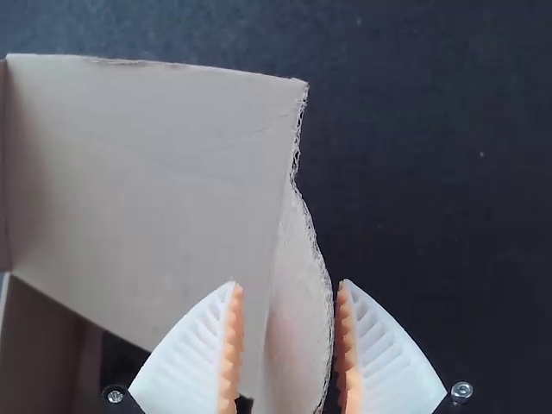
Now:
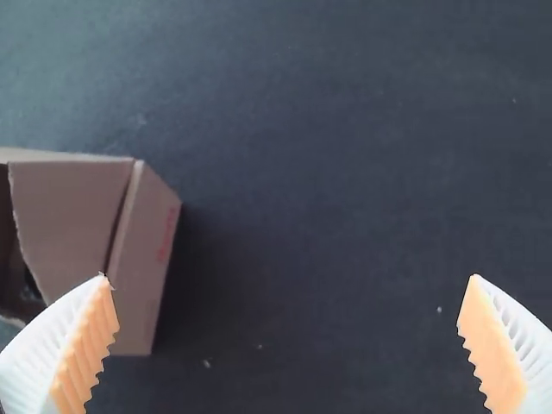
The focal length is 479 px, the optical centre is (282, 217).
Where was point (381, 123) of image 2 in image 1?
out of view
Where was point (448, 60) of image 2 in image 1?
out of view
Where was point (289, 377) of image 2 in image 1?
out of view
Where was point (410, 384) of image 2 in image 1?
out of view
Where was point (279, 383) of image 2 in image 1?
out of view
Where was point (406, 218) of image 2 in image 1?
out of view
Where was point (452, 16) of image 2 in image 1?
out of view
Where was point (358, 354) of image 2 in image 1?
out of view
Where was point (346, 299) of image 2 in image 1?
out of view
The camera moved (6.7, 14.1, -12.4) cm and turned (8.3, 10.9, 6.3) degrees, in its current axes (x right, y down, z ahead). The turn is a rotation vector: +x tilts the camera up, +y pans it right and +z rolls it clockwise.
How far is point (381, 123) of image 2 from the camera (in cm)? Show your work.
Match in image 1: out of view, so can't triangulate
Depth by eye: about 37.9 cm
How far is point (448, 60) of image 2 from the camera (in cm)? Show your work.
Match in image 1: out of view, so can't triangulate
Depth by eye: about 39.1 cm
